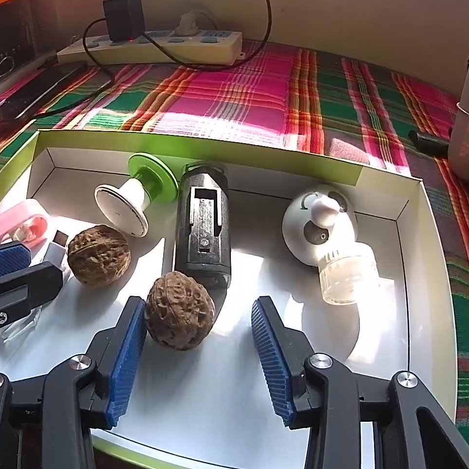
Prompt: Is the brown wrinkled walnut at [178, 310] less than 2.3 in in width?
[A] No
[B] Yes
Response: B

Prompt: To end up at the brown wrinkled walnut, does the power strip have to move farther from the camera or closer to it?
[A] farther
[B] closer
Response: B

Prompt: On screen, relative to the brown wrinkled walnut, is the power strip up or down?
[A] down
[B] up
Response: B

